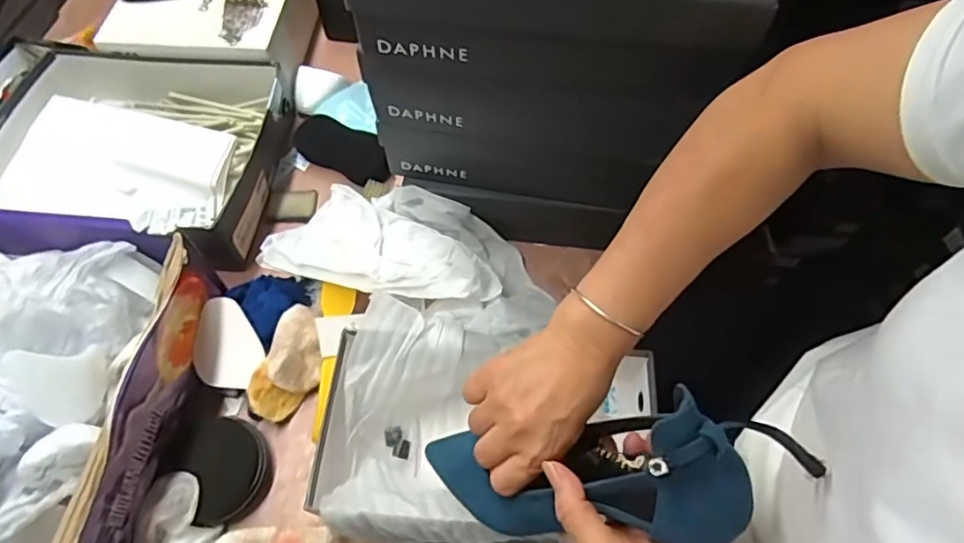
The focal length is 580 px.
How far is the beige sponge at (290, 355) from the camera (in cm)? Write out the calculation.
Opposite edges: (298, 304), (292, 393)
Physical size ≈ 9.4 cm
Size in pixels = √((298 − 292)² + (393 − 304)²) = 89 px
Depth = focal length × physical size ÷ size in pixels = 580 × 9.4 ÷ 89 = 61.3 cm
